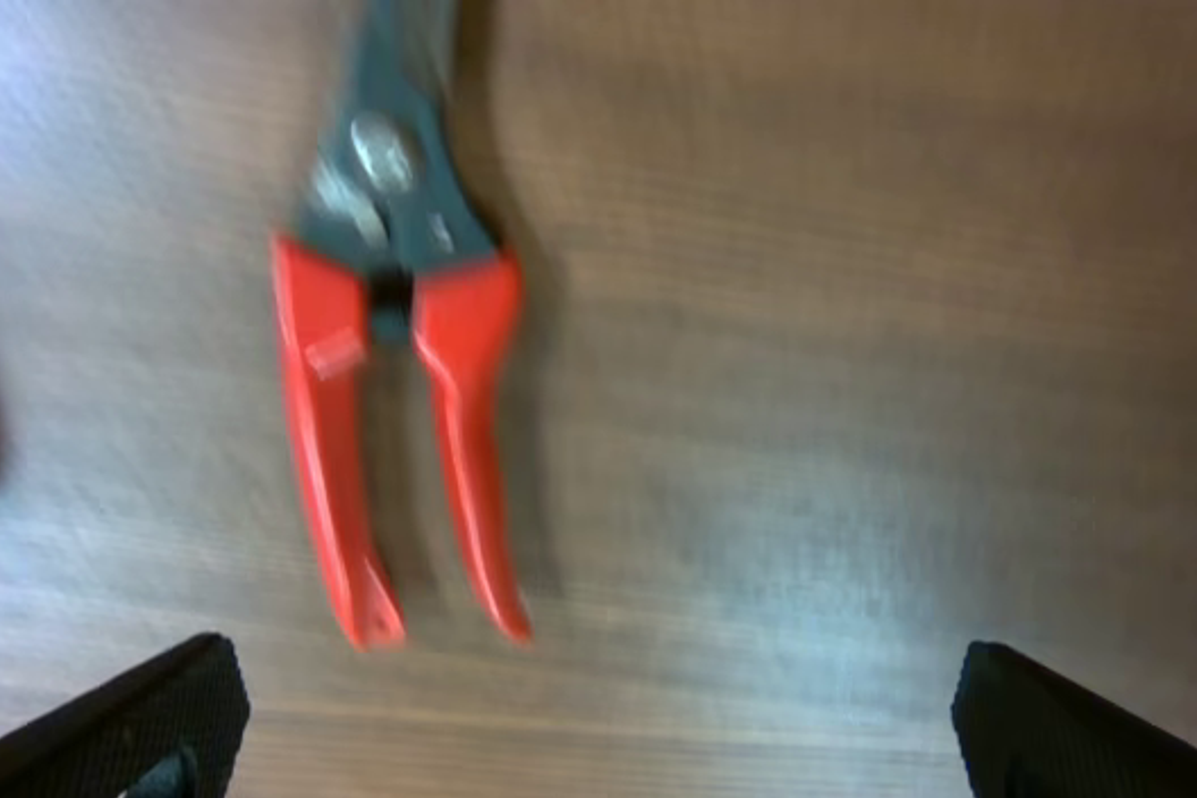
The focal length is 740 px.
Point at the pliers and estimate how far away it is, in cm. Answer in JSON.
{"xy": [397, 273], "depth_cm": 15.3}
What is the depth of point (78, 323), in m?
0.164
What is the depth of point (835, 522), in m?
0.191
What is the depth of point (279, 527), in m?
0.184
